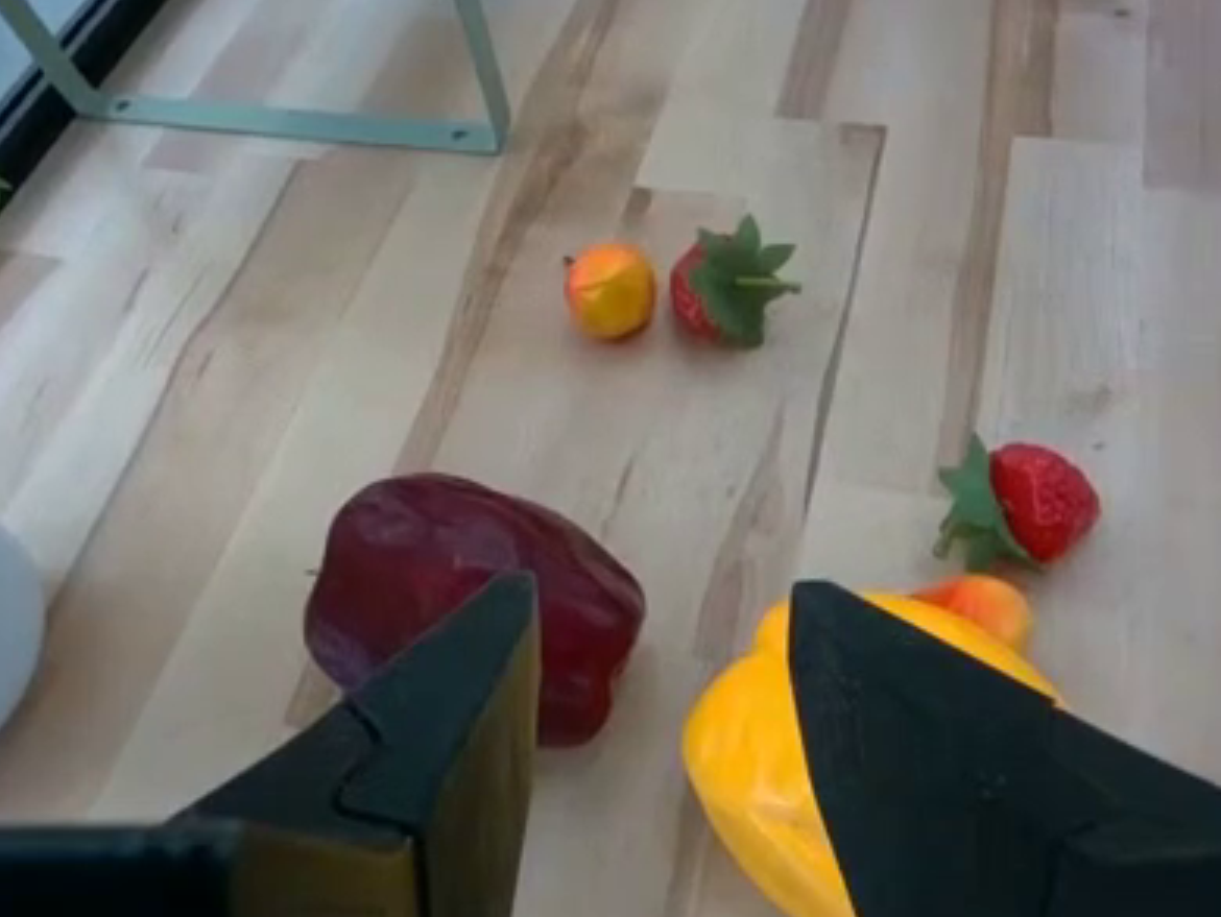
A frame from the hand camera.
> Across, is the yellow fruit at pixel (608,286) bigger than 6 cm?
no
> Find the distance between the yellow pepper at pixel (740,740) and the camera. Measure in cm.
~20.8 cm
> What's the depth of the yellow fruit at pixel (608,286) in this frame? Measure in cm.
~32.6 cm
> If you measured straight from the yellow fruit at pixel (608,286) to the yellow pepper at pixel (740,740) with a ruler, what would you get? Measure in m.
~0.163 m
